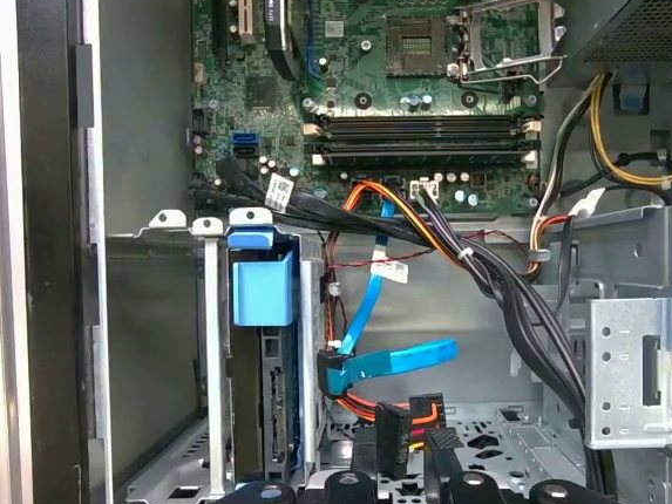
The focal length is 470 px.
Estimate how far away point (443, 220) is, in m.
0.277
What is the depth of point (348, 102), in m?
0.327
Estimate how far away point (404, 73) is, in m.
0.323
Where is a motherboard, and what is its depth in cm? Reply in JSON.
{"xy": [326, 83], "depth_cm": 32.5}
